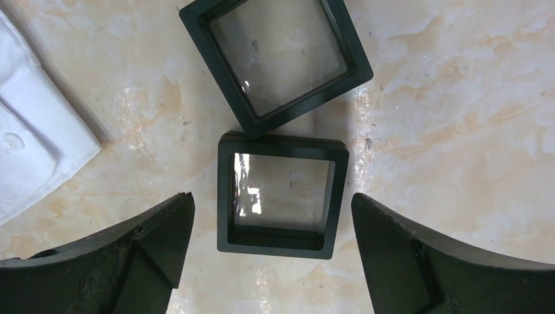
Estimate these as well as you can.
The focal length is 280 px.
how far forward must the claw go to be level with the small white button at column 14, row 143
Around 3.5 centimetres.

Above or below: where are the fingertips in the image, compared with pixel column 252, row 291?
Above.

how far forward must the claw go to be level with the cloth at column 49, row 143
Around 3.5 centimetres.

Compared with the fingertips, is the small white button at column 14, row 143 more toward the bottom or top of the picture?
Top.

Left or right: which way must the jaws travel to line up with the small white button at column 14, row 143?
Left.

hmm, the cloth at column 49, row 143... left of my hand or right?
Left.

